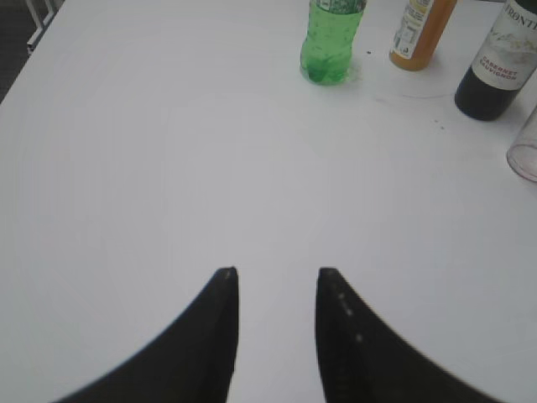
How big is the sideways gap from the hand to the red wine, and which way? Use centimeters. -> 21.4 centimetres right or so.
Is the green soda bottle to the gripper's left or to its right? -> Confirmed: right.
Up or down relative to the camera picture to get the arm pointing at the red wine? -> Up, as the camera sees it.
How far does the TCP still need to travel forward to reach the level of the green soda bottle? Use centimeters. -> Close to 34.0 centimetres.
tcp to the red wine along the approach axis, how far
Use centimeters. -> Approximately 30.5 centimetres.
